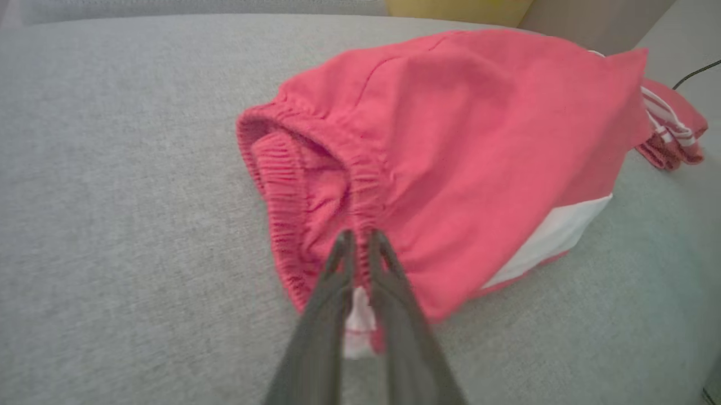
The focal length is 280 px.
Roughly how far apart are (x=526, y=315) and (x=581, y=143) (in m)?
0.09

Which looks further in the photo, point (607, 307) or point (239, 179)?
point (607, 307)

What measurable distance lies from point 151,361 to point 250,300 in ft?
0.13

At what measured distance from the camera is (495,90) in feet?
0.47

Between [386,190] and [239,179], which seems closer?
[386,190]

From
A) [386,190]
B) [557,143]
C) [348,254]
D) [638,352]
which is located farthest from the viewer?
[638,352]

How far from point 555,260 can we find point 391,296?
14.6 centimetres

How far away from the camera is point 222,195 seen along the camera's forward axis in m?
0.14

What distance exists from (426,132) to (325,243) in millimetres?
66

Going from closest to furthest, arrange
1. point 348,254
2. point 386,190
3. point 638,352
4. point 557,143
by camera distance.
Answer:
1. point 348,254
2. point 386,190
3. point 557,143
4. point 638,352

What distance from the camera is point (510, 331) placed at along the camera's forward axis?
5.37 inches

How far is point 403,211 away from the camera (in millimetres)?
115

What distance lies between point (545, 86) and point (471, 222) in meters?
0.10

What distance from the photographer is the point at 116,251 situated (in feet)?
0.36

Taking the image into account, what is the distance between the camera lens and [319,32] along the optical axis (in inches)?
10.27

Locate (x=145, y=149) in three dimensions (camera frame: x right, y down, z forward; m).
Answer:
(-0.112, -0.034, 0.140)

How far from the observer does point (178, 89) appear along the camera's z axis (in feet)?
0.56

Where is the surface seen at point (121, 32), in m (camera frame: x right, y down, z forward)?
(-0.188, -0.144, 0.205)

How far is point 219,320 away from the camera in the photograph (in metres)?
0.11

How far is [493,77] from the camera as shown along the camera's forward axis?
0.14 m

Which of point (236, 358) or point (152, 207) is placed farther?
point (152, 207)

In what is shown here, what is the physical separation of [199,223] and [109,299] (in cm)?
4.3

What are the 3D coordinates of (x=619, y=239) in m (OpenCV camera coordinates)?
(0.191, 0.018, 0.195)
